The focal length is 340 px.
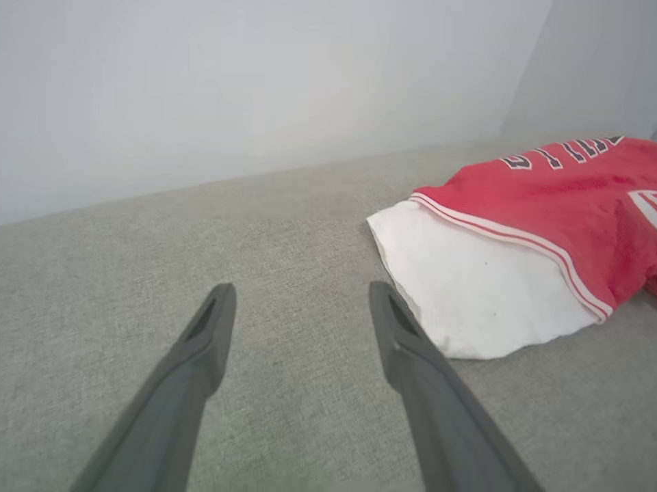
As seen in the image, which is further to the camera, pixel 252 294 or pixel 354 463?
pixel 252 294

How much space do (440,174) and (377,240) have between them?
126 millimetres

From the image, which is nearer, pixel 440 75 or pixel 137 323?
pixel 137 323

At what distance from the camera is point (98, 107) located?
35.5 centimetres

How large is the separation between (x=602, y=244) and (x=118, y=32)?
18.48 inches

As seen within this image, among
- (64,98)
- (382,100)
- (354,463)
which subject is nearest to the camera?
(354,463)

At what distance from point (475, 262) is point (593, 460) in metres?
0.121

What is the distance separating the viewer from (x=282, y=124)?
483 millimetres

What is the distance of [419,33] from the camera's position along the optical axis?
501 mm

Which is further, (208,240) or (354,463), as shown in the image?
(208,240)

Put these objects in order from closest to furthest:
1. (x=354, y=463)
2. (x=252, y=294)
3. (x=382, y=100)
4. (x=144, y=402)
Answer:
1. (x=144, y=402)
2. (x=354, y=463)
3. (x=252, y=294)
4. (x=382, y=100)

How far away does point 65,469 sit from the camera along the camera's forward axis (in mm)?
144

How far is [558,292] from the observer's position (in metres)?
0.227

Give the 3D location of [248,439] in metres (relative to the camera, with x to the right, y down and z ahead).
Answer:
(-0.038, 0.092, 0.159)

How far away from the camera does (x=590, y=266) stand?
234mm

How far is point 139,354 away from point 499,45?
72.3 cm

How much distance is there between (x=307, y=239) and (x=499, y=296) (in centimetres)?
13.5

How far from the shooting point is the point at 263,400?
17.2 cm

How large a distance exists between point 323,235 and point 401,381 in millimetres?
186

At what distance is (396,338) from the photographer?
0.080m

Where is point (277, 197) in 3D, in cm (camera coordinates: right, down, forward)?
(-4.5, -4.3, 29.4)

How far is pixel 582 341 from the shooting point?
213mm

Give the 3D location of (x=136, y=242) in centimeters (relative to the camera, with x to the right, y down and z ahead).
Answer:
(-14.6, -0.2, 24.7)
